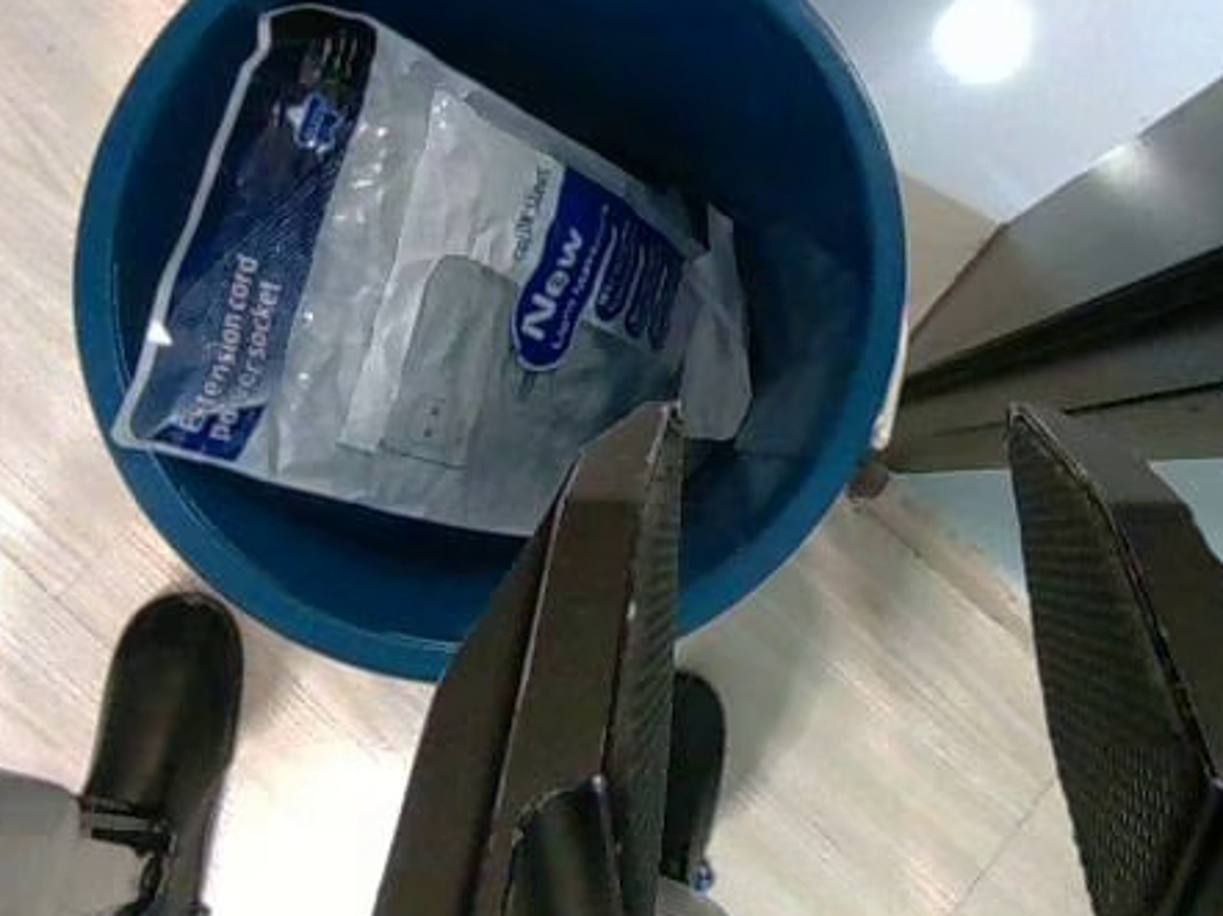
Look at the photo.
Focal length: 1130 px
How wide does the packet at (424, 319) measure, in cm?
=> Roughly 18.3cm.
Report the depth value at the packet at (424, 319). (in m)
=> Somewhere near 0.467m.
